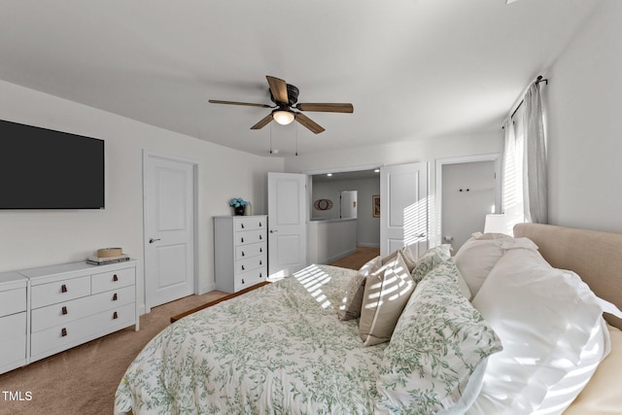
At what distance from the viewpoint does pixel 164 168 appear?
345 cm

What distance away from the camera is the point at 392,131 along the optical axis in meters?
3.46

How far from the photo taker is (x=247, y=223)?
4.08 metres

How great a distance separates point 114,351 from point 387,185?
4009 mm

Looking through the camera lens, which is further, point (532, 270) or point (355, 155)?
point (355, 155)

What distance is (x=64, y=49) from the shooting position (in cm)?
166

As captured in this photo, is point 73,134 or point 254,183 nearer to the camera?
point 73,134

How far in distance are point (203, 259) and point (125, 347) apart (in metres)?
1.60

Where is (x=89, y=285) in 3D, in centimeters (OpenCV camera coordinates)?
(-213, 75, 232)

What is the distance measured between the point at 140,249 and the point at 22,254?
1.00 m

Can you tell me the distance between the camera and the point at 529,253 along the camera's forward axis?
1.22 m

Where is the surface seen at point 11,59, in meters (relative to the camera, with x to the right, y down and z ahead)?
(-2.24, -1.10, 1.80)

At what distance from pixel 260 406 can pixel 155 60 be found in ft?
7.42

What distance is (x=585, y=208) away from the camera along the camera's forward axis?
4.58ft

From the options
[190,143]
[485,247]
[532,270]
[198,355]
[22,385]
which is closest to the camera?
[532,270]

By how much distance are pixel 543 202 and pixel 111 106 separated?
13.6 ft

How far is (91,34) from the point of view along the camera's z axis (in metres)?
1.52

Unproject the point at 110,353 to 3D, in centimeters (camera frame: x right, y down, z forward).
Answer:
(-188, 137, 226)

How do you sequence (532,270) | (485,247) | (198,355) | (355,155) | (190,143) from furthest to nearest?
1. (355,155)
2. (190,143)
3. (485,247)
4. (198,355)
5. (532,270)

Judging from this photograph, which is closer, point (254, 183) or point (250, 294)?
point (250, 294)

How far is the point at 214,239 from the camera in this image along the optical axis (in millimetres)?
4059

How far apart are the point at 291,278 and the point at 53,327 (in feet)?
6.87

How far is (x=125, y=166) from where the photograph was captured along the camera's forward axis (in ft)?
9.68
